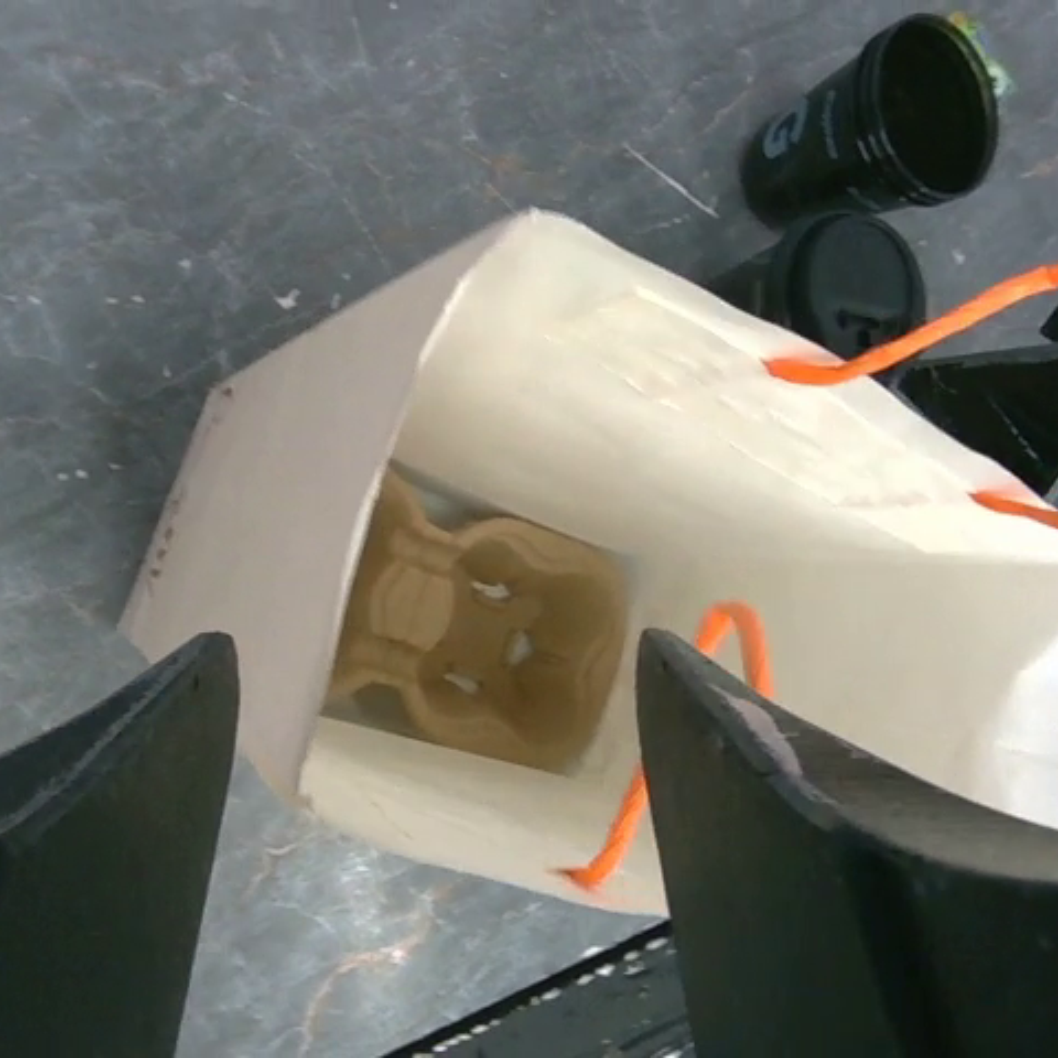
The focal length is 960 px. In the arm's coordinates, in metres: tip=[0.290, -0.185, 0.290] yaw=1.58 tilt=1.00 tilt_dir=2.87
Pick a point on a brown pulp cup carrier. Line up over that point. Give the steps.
Brown pulp cup carrier: pixel (486, 607)
Where the gripper would land: (172, 611)
Error right in the picture ≈ 0.143 m
Error up in the picture ≈ 0.001 m
Picture right, in the arm's axes = (cos(yaw), sin(yaw)) = (cos(1.58), sin(1.58)) = (-0.009, 1.000)
Picture up, in the arm's axes = (-sin(yaw), cos(yaw)) = (-1.000, -0.009)
Move = error right × picture right + error up × picture up = 0.143 × (-0.009, 1.000) + 0.001 × (-1.000, -0.009) = (-0.002, 0.143) m
New position = tip + move = (0.290, -0.185) + (-0.002, 0.143) = (0.288, -0.042) m
Distance to move = √((-0.002)² + 0.143²) = 0.143 m
Lined up before the move (within 0.02 m)? 0.143 ≥ 0.02, so no
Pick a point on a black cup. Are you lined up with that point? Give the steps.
Black cup: pixel (880, 144)
Where the gripper would land: (172, 611)
Error right in the picture ≈ 0.302 m
Error up in the picture ≈ 0.215 m
Picture right, in the arm's axes = (cos(yaw), sin(yaw)) = (cos(1.58), sin(1.58)) = (-0.009, 1.000)
Picture up, in the arm's axes = (-sin(yaw), cos(yaw)) = (-1.000, -0.009)
Move = error right × picture right + error up × picture up = 0.302 × (-0.009, 1.000) + 0.215 × (-1.000, -0.009) = (-0.218, 0.300) m
New position = tip + move = (0.290, -0.185) + (-0.218, 0.300) = (0.072, 0.115) m
Distance to move = √((-0.218)² + 0.300²) = 0.371 m
Lined up (within 0.02 m)? 0.371 ≥ 0.02, so no
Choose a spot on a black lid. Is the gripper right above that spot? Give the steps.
Black lid: pixel (847, 276)
Where the gripper would land: (172, 611)
Error right in the picture ≈ 0.284 m
Error up in the picture ≈ 0.151 m
Picture right, in the arm's axes = (cos(yaw), sin(yaw)) = (cos(1.58), sin(1.58)) = (-0.009, 1.000)
Picture up, in the arm's axes = (-sin(yaw), cos(yaw)) = (-1.000, -0.009)
Move = error right × picture right + error up × picture up = 0.284 × (-0.009, 1.000) + 0.151 × (-1.000, -0.009) = (-0.154, 0.283) m
New position = tip + move = (0.290, -0.185) + (-0.154, 0.283) = (0.136, 0.098) m
Distance to move = √((-0.154)² + 0.283²) = 0.322 m
Lined up (within 0.02 m)? 0.322 ≥ 0.02, so no
